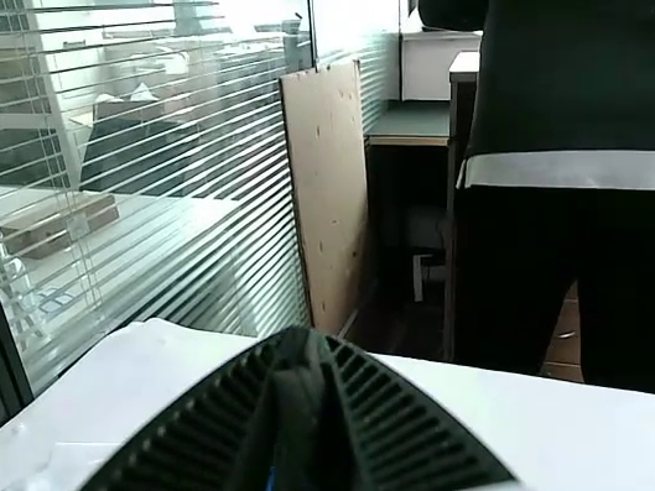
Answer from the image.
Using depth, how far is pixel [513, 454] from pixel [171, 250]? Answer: ~68.6 cm
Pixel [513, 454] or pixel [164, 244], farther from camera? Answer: pixel [164, 244]
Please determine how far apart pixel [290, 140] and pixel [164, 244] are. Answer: ~53.0 cm
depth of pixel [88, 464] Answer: ~51.8 cm
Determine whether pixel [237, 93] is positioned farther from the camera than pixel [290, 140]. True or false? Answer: false
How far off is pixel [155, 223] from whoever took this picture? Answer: ~95.2 cm
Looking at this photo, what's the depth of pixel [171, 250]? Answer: ~99.3 cm
